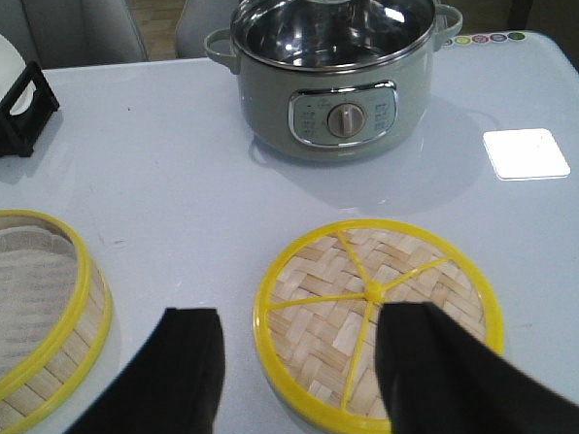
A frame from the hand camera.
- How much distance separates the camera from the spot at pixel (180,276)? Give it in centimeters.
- 50.6 centimeters.
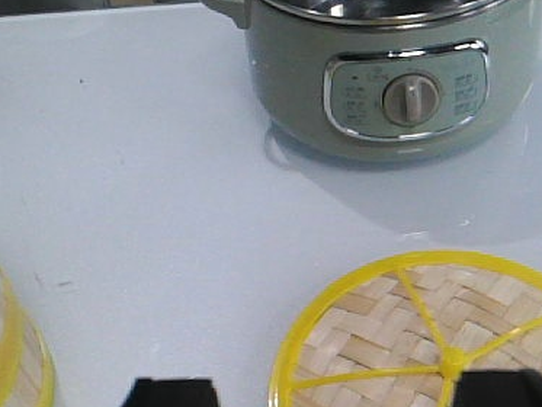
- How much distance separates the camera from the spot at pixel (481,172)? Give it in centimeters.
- 57.4 centimeters.
